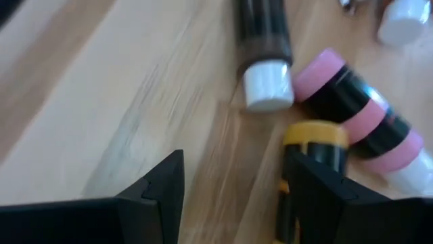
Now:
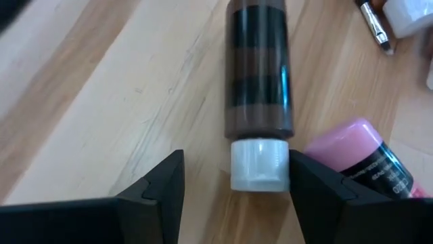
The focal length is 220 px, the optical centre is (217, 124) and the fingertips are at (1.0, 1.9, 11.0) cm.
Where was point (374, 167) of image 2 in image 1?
[340, 81]
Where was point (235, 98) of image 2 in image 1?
[243, 33]
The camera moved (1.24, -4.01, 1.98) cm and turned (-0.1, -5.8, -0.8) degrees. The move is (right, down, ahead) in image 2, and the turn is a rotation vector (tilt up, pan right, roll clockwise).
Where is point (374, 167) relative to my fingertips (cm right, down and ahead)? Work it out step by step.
Same point in image 1: (340, 81)
Lens distortion: small
With the camera's turn undone = (340, 81) rotated by (0.1, 5.8, 0.8) degrees = (372, 80)
Shift in y = 80 − 167 = -87 px
Pixels from centre = 80 − 124 = -44 px
Depth = (focal length × move down − pixels from centre × move ahead) ÷ shift = (220 × (-4.01) − (-44) × 1.98) ÷ (-87) = (-882.2 − (-87.12)) ÷ (-87) = -795.08 ÷ (-87) = 9.1 cm
Right of the camera = (x − centre x) × depth ÷ focal length = (374 − 217) × 9.1 ÷ 220 = 6.5 cm
Down from the camera = (y − centre y) × depth ÷ focal length = (167 − 124) × 9.1 ÷ 220 = 1.8 cm
Offset = (right, down, depth) − fingertips = (6.5, 1.8, 9.1) − (1.0, 1.9, 11.0) = (5.5, -0.1, -1.9) cm
Would the fingertips close on that exact spot? no
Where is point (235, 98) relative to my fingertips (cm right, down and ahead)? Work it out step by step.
Same point in image 1: (243, 33)
Lens distortion: small
With the camera's turn undone = (243, 33) rotated by (0.1, 5.8, 0.8) degrees = (267, 31)
Shift in y = 31 − 98 = -67 px
Pixels from centre = 31 − 124 = -93 px
Depth = (focal length × move down − pixels from centre × move ahead) ÷ shift = (220 × (-4.01) − (-93) × 1.98) ÷ (-67) = (-882.2 − (-184.14)) ÷ (-67) = -698.06 ÷ (-67) = 10.4 cm
Right of the camera = (x − centre x) × depth ÷ focal length = (235 − 217) × 10.4 ÷ 220 = 0.9 cm
Down from the camera = (y − centre y) × depth ÷ focal length = (98 − 124) × 10.4 ÷ 220 = -1.2 cm
Offset = (right, down, depth) − fingertips = (0.9, -1.2, 10.4) − (1.0, 1.9, 11.0) = (-0.1, -3.1, -0.6) cm
Would the fingertips close on that exact spot? no
